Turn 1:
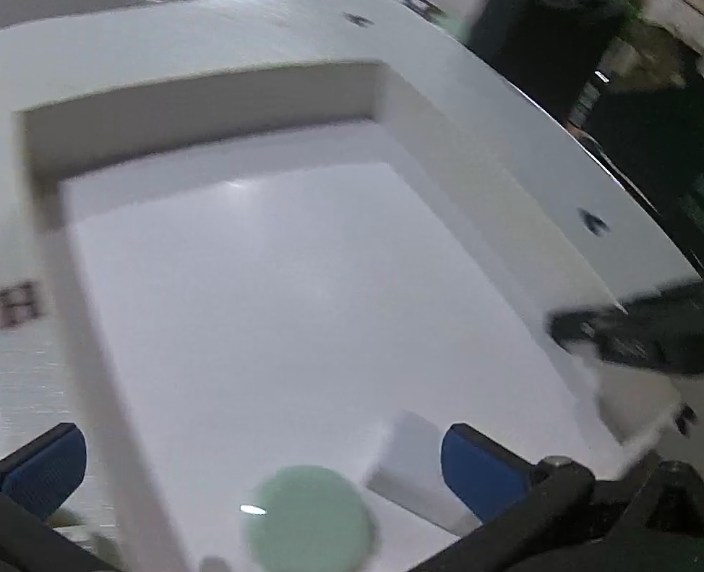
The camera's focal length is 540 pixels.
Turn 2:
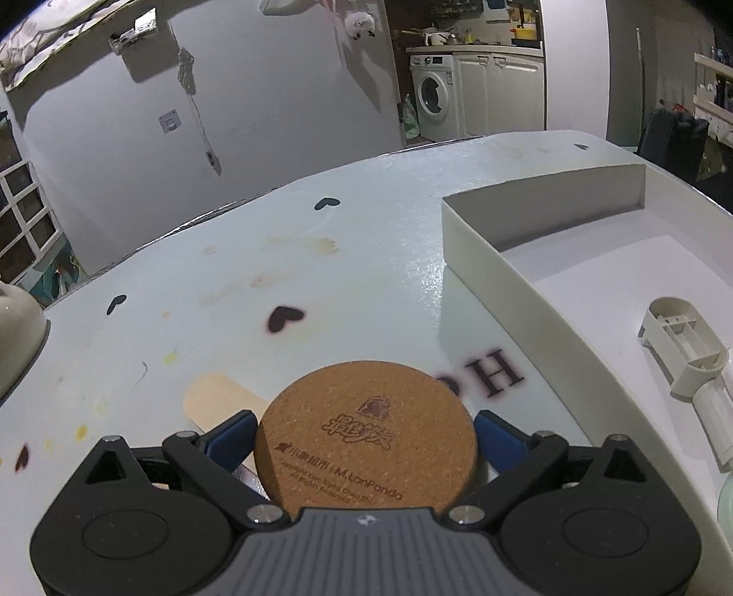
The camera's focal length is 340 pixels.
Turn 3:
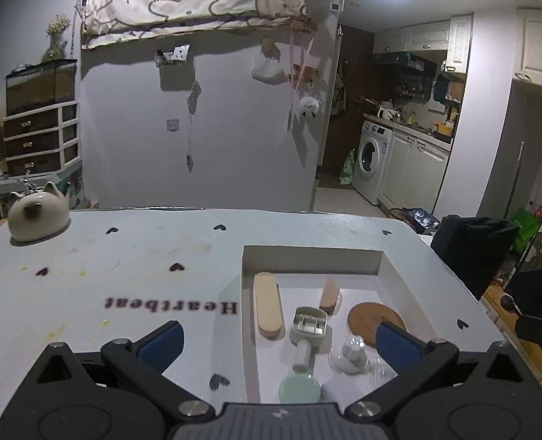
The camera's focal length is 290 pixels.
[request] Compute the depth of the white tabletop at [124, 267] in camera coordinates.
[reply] ~19.5 in
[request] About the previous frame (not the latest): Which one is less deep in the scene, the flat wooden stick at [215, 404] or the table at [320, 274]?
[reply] the flat wooden stick
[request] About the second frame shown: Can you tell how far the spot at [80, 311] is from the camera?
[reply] ~12.2 in
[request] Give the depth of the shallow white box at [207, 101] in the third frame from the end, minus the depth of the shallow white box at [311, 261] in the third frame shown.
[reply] -7.6 in
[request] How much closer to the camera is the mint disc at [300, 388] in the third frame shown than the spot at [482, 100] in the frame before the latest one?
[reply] 60.3 in
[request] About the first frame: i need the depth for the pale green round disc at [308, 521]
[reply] ~7.9 in
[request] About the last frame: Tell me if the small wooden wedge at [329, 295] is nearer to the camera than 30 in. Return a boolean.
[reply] true
